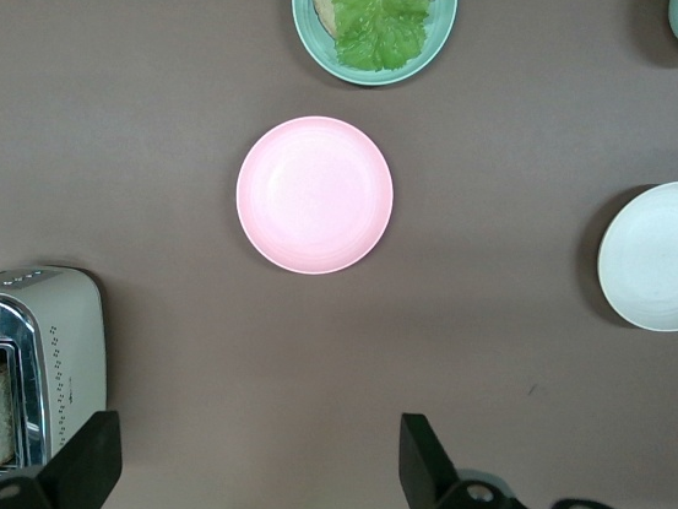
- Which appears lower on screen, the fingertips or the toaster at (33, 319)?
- The fingertips.
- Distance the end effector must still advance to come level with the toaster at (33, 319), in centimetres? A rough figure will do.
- 32 cm.
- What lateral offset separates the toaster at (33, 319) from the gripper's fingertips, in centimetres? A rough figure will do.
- Left 25 cm.
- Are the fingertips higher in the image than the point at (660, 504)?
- Yes.
